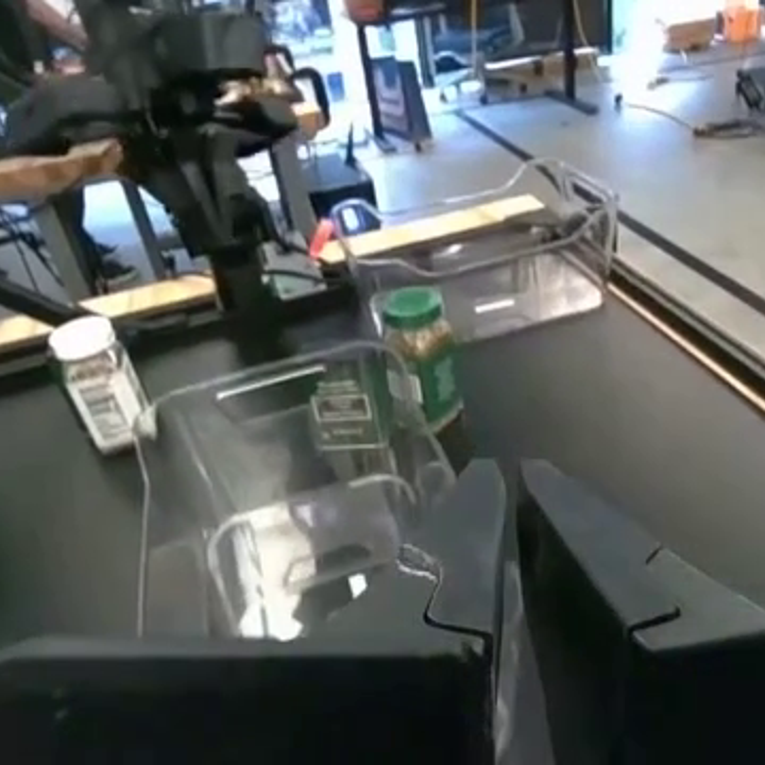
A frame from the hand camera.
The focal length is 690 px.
[request] In 3D, how far are the fingertips from the white-lidded jar at pixel <103, 383>? Spell it out.
[reply] Forty centimetres.
[request] How far ahead of the fingertips, in the direction they point, is the lid at pixel <83, 338>? Spell it out.
[reply] Thirty-one centimetres.
[request] Can you confirm the lid at pixel <83, 338> lies to the right of the end effector?
[reply] No.
[request] fingers to the green-lidded spice jar at pixel <419, 336> how far
Spell it out.
[reply] Thirty-two centimetres.
